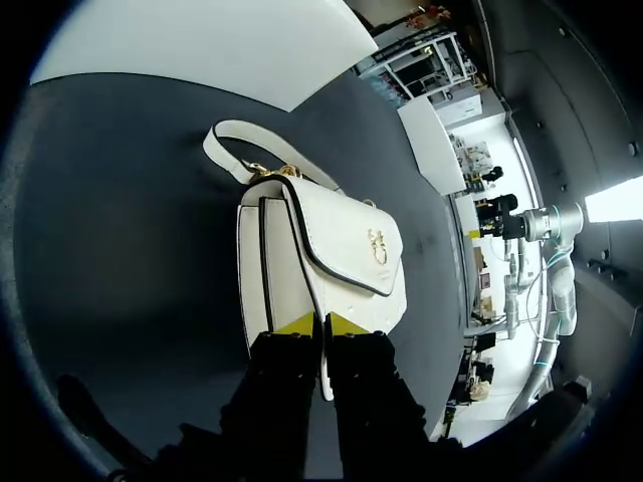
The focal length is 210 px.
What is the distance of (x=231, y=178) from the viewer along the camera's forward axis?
7.04 inches

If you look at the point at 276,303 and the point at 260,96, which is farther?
the point at 260,96

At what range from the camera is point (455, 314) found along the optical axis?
0.782 metres

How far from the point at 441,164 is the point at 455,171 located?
0.225 ft

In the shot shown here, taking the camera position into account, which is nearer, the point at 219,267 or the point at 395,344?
the point at 219,267

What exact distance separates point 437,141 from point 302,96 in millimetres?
628

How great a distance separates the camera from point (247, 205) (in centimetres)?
14.5

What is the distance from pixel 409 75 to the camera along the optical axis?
100.67 inches

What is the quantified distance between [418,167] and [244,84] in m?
0.677

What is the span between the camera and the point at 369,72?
8.013 feet

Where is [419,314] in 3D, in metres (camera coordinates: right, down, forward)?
(0.227, 0.174, 0.434)

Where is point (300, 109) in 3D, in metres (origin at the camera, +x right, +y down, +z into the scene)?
(-0.030, -0.191, 0.272)

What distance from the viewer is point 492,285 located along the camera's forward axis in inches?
130.80

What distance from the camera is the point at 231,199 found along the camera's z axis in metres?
0.176

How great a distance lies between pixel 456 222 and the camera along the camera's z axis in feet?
4.174

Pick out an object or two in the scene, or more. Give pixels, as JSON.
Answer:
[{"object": "small gold clasp", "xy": [379, 244]}]

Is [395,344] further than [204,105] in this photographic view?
Yes

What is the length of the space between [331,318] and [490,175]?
5.615m
